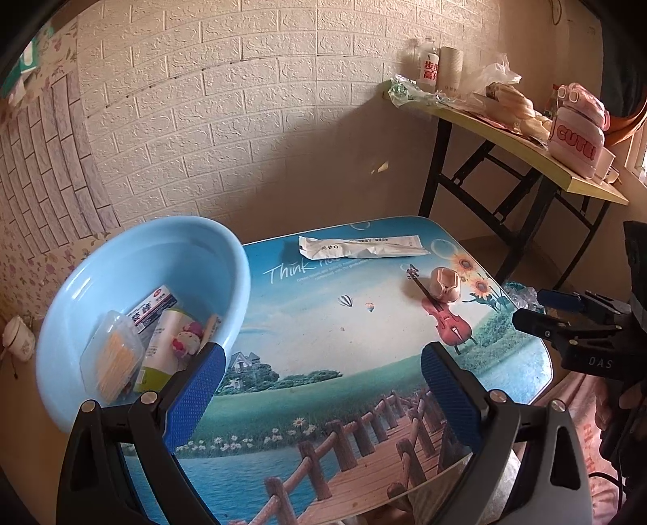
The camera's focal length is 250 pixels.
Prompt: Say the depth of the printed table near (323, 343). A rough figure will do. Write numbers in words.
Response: Two hundred forty-four millimetres.

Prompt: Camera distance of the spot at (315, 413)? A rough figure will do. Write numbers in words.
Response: One hundred ninety-two millimetres.

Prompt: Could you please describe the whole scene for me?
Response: A low table printed with a colourful landscape holds a light blue basin with several items inside, along with a long white packet and a small pinkish object. Black gripper jaws with blue pads reach in from the bottom, and another dark device is at the right. Behind them, a yellowish table with bottles and plastic bags stands near a white brick-patterned wall.

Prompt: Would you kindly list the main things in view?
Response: I can see a printed table, a blue basin with items in it, a white packet, a small pinkish object, black grippers, and a yellowish table with bottles and bags.

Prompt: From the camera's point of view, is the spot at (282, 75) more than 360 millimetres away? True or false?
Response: True.

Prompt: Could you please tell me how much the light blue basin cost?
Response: Sorry, the photo can't tell me that.

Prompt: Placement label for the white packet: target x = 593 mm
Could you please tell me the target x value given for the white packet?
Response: The target x value given for the white packet is 593 mm.

